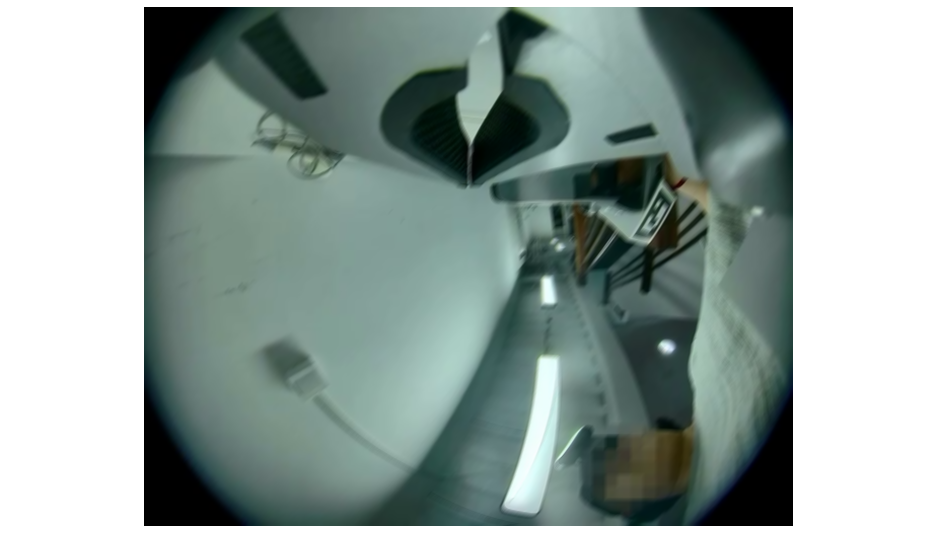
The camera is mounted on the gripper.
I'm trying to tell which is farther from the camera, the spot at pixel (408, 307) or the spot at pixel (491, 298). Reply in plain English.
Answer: It would be the spot at pixel (491, 298).
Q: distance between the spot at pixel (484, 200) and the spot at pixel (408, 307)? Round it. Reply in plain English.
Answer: roughly 1.4 meters
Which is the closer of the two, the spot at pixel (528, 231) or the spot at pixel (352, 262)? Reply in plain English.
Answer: The spot at pixel (352, 262), by the look of it.
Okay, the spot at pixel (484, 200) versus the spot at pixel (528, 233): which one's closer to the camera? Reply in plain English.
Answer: The spot at pixel (484, 200) is closest.
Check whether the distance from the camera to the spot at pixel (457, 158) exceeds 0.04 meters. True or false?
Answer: True
